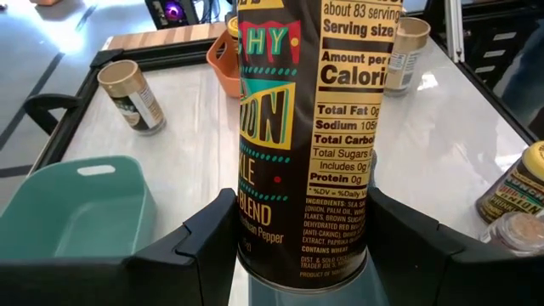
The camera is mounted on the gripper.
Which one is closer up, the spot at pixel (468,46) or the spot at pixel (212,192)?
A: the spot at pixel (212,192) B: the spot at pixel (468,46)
A
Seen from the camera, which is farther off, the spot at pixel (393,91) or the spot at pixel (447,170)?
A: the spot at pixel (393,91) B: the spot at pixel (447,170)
A
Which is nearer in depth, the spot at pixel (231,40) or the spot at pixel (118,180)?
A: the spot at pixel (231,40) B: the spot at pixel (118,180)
B
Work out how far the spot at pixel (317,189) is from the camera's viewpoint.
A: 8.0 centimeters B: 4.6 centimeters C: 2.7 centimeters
A
